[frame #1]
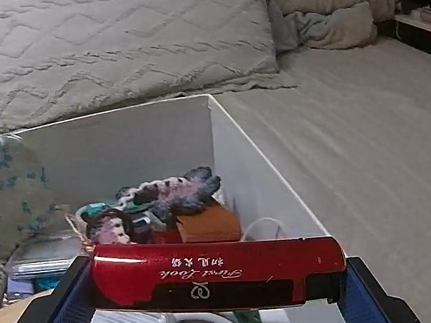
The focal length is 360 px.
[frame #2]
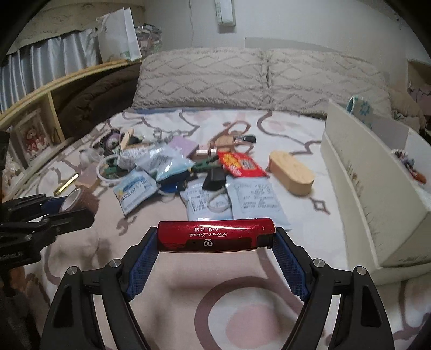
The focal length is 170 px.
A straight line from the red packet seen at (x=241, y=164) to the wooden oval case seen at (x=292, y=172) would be 3.1 inches long.
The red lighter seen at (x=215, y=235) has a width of 0.8 inches.
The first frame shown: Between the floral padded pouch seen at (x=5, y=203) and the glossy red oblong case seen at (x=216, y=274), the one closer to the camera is the glossy red oblong case.
